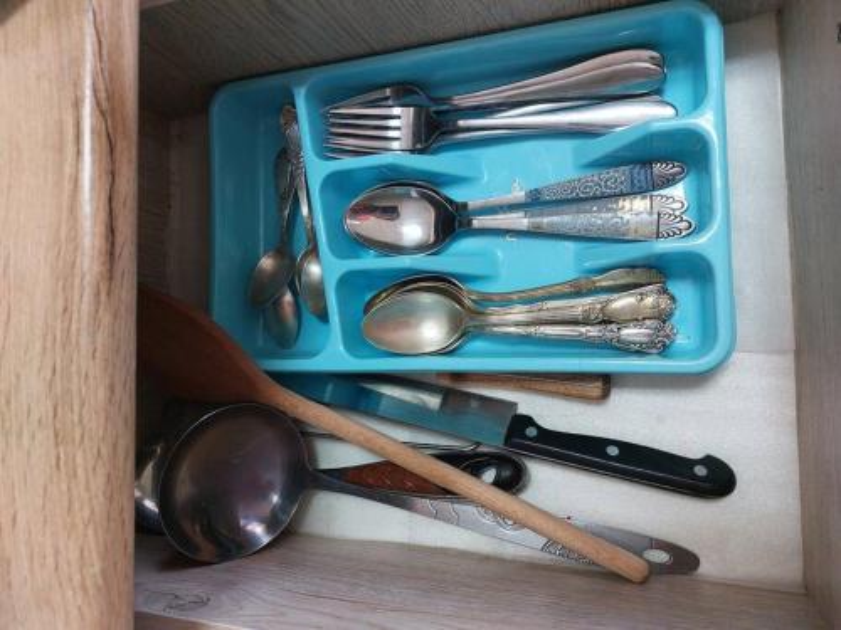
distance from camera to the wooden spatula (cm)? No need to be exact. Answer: around 54 centimetres
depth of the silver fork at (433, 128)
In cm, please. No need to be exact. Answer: around 55 centimetres
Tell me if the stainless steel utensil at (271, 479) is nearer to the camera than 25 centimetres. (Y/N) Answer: N
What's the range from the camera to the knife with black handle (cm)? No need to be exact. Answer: around 54 centimetres
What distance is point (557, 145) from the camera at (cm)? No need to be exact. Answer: around 54 centimetres
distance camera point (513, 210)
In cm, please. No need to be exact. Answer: around 54 centimetres
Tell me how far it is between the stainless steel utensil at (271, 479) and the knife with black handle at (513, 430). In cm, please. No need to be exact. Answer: around 14 centimetres
